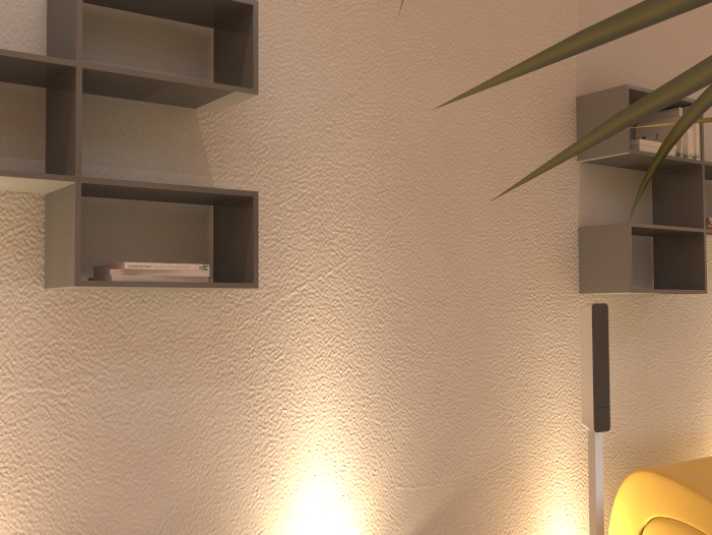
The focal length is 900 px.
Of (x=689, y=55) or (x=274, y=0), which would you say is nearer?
(x=274, y=0)

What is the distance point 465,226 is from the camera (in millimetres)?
3217

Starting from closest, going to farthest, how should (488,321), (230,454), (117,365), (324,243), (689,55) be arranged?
(117,365) → (230,454) → (324,243) → (488,321) → (689,55)

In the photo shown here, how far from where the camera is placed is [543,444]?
339cm

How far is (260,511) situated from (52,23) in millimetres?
1485

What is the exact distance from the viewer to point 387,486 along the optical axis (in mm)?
2973

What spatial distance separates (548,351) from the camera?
135 inches

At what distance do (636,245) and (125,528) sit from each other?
2354 mm

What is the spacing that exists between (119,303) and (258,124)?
0.69 meters

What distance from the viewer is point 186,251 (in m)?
2.61

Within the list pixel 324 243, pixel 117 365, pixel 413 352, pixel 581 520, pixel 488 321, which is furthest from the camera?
pixel 581 520

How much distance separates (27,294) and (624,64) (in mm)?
2589

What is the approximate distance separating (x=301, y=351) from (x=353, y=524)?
59 cm

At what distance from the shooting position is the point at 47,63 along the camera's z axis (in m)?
2.18

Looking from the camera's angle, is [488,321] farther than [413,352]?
Yes

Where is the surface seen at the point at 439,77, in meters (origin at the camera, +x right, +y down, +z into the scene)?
(0.30, -0.67, 3.18)

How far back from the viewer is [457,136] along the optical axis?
321cm

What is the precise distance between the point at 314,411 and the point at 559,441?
3.68 ft

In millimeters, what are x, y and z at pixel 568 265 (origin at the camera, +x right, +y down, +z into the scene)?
(836, -6, 3511)

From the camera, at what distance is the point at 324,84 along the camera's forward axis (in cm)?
290

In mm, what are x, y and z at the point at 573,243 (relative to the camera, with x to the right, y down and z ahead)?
(861, -95, 3532)

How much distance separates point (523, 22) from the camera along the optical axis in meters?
3.43

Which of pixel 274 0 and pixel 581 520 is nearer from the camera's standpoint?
pixel 274 0
